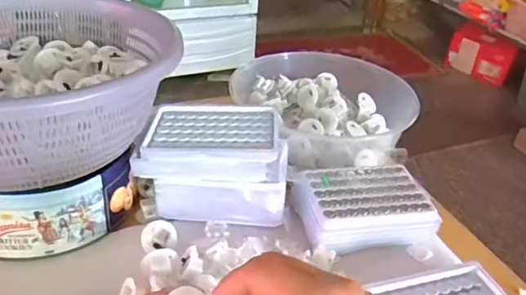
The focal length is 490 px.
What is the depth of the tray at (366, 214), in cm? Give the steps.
Edges: (296, 212), (433, 204)
True size ≈ 14.3 cm
Size in the image = sqrt((433 - 296)^2 + (212 - 204)^2) = 137 px
Depth = focal length * true size / size in the image = 490 * 14.3 / 137 = 51.1 cm
